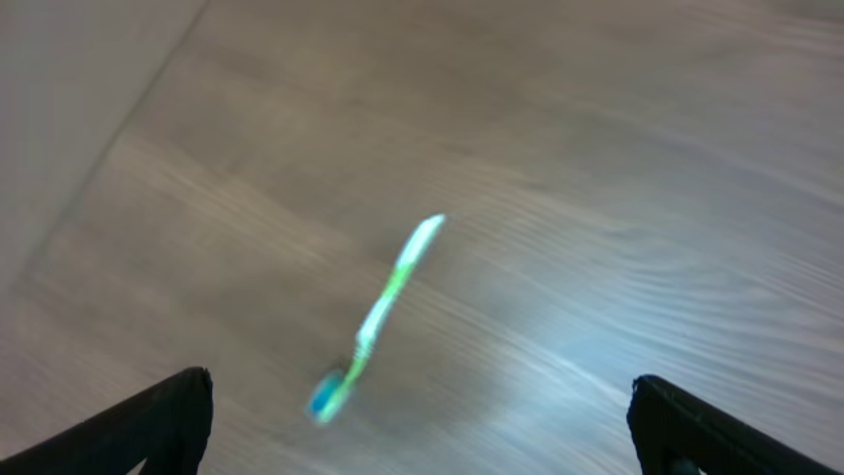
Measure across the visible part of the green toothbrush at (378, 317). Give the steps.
Actual size ≈ 20.1 cm
Endpoints: (315, 420), (442, 215)
Size in the image = √((442 − 315)² + (420 − 215)²) = 241 px
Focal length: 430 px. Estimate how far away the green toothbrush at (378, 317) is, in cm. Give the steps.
Distance from the camera = focal length × actual size / size in the image = 430 × 20.1 / 241 = 35.9 cm
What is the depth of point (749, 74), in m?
0.376
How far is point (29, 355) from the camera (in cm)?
38.7
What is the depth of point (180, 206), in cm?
40.5
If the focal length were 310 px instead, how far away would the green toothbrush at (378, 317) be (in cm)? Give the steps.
Distance from the camera = focal length × actual size / size in the image = 310 × 20.1 / 241 = 25.9 cm
